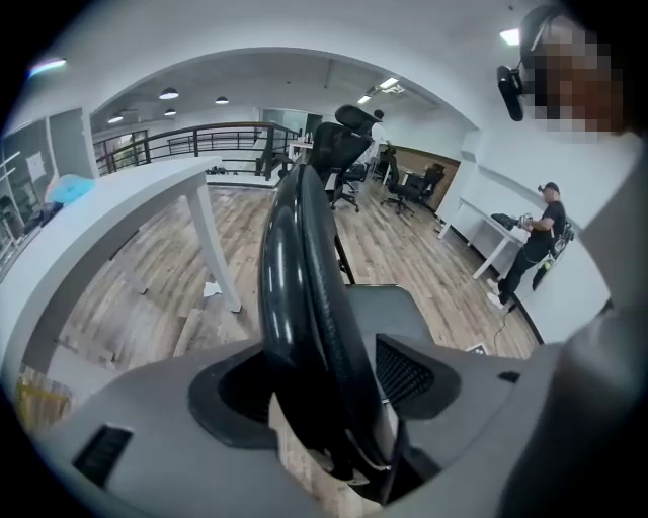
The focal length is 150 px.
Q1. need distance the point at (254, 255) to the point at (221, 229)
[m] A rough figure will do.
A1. 0.58 metres

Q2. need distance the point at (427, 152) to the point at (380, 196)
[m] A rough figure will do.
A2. 2.30 metres

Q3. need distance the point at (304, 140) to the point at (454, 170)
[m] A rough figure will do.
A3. 3.49 metres

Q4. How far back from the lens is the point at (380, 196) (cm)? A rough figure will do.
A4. 339 centimetres

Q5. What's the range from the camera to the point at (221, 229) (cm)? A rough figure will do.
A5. 134 centimetres

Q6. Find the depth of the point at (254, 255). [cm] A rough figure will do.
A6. 116 centimetres

